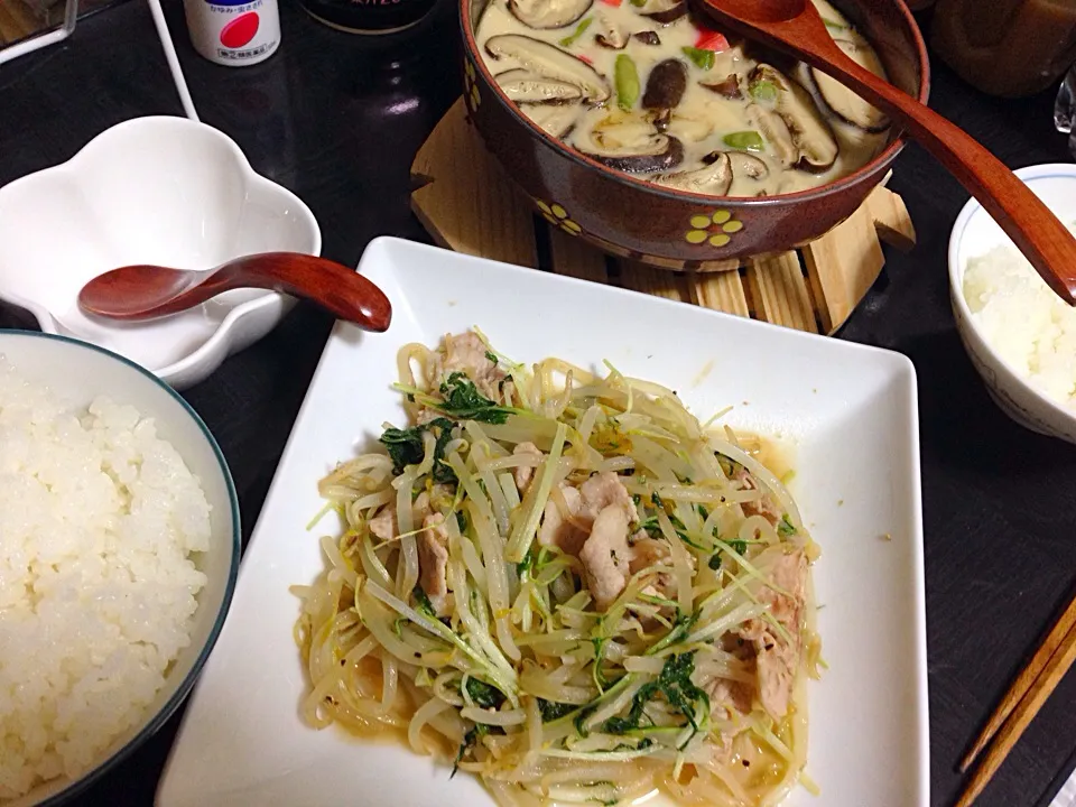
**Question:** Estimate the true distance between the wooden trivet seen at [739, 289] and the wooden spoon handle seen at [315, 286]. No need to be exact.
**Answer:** 18 centimeters

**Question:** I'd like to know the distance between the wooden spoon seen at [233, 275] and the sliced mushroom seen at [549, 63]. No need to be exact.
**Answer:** 15 centimeters

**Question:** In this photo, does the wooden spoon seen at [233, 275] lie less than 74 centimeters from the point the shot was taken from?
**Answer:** yes

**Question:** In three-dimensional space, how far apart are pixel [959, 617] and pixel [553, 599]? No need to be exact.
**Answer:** 16 centimeters

